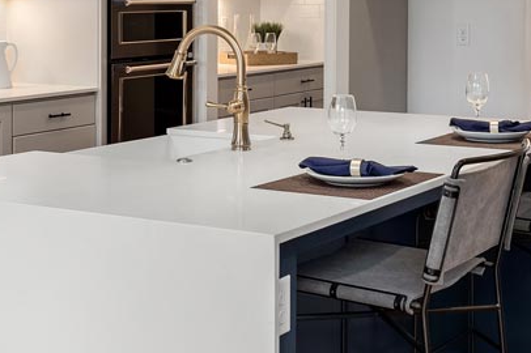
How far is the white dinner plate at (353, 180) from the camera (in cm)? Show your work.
Edges: (304, 176), (402, 179)
True size ≈ 23.9 cm
Size in pixels = √((402 - 304)² + (179 - 176)²) = 98 px
Focal length ≈ 1110 px
Depth = focal length · true size / size in pixels = 1110 · 23.9 / 98 = 270.7 cm
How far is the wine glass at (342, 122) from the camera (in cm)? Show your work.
Edges: (342, 94), (342, 150)
True size ≈ 16.3 cm
Size in pixels = 150 - 94 = 56 px
Depth = focal length · true size / size in pixels = 1110 · 16.3 / 56 = 323.1 cm
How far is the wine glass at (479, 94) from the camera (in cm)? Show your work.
Edges: (477, 72), (477, 117)
True size ≈ 15.4 cm
Size in pixels = 117 - 72 = 45 px
Depth = focal length · true size / size in pixels = 1110 · 15.4 / 45 = 379.9 cm
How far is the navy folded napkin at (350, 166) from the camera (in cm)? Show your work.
Edges: (299, 163), (414, 172)
True size ≈ 29.3 cm
Size in pixels = √((414 - 299)² + (172 - 163)²) = 115 px
Depth = focal length · true size / size in pixels = 1110 · 29.3 / 115 = 282.8 cm
